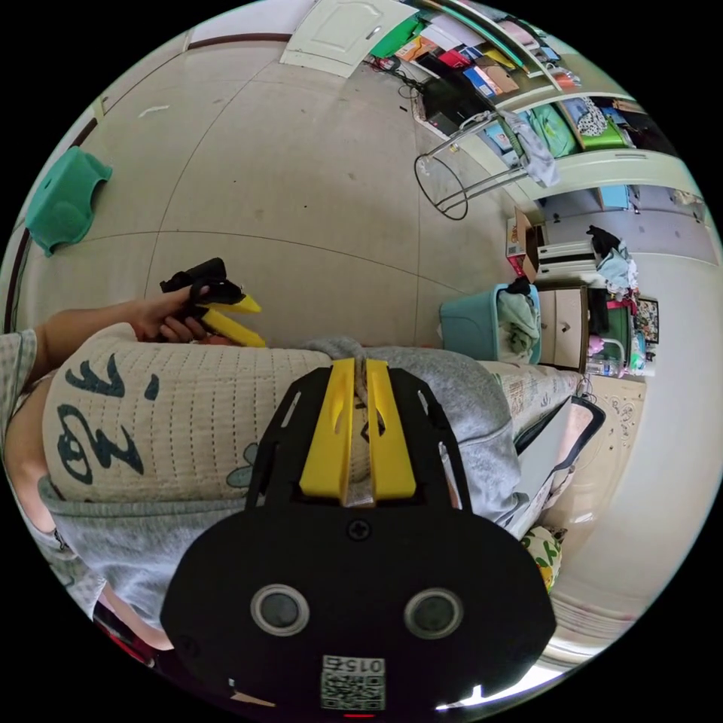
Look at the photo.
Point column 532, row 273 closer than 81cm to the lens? No.
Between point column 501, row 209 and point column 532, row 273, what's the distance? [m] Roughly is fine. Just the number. 0.60
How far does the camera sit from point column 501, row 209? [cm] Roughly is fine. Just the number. 121
